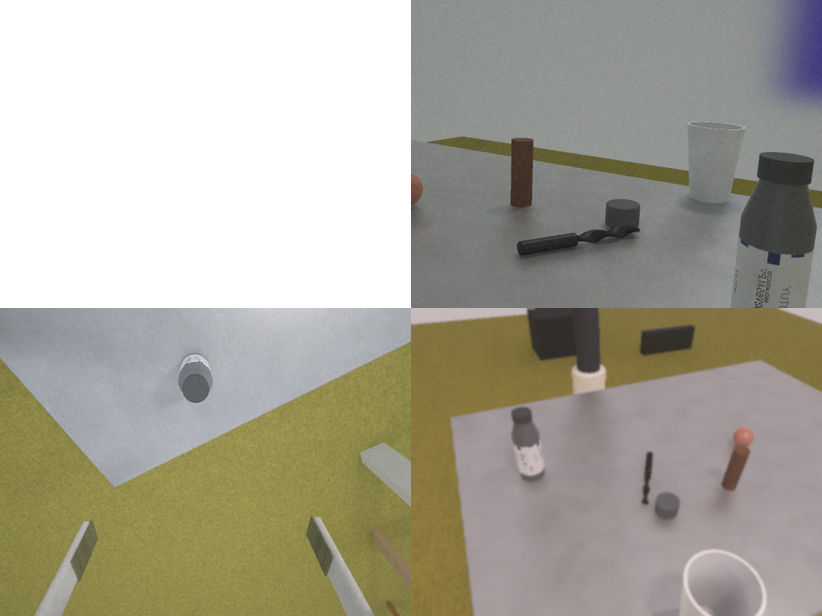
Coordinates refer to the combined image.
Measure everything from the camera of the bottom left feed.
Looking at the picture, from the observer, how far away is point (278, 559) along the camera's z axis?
2.052 meters

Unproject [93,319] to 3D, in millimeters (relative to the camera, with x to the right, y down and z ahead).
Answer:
(-155, -198, 366)

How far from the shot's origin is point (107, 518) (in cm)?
177.6

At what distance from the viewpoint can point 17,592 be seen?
2127 mm

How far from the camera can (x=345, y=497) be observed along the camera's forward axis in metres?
1.768

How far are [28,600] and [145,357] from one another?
8.532 feet

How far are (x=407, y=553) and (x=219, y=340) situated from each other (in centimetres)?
247.5

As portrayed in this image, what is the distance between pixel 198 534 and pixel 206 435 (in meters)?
1.528

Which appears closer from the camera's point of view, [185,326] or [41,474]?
[185,326]

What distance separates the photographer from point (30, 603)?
2210 millimetres

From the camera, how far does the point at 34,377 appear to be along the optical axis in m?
0.402

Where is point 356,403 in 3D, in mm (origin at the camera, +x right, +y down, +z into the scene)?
(821, -319, 1436)

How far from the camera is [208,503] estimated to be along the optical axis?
5.724 ft

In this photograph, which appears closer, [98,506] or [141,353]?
[141,353]

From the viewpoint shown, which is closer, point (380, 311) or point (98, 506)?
point (380, 311)

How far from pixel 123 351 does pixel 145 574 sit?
2020mm

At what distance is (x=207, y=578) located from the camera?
2.134 meters

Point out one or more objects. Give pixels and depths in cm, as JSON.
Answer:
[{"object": "bottle", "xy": [195, 377], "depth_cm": 28.9}]
